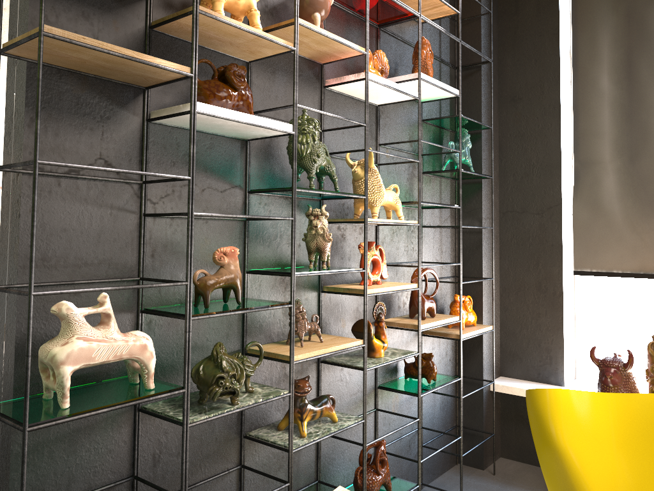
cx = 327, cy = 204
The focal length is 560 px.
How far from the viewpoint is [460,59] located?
3.43 m

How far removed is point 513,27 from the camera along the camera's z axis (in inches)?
161

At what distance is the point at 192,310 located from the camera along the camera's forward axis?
1.93 m

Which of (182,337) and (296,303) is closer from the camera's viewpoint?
(182,337)

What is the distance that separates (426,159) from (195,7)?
2.10m

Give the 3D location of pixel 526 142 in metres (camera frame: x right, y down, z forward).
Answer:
(1.41, -0.43, 3.98)

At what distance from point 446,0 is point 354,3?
1.26m

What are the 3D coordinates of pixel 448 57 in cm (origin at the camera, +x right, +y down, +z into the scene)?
(84, -102, 392)

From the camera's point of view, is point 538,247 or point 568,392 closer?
point 568,392

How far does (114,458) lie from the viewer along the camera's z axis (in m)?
1.88

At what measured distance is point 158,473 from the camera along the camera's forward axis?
2012 mm

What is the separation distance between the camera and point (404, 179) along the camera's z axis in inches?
134

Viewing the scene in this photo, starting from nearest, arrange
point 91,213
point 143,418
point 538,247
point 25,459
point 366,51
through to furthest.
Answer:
1. point 25,459
2. point 91,213
3. point 143,418
4. point 366,51
5. point 538,247

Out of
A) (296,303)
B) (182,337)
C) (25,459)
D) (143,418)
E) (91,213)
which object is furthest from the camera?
(296,303)

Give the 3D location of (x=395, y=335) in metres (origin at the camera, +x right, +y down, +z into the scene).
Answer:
(0.40, 0.76, 3.28)

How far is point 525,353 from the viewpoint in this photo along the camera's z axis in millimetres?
3912

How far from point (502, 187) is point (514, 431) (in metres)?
1.71

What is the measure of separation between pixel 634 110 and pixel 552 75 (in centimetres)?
59

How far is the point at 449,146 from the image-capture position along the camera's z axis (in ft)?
11.7

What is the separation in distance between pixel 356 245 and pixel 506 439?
2.05 meters

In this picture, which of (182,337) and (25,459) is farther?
(182,337)

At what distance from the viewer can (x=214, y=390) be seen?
6.10 ft

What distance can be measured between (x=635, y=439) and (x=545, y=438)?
1.18ft
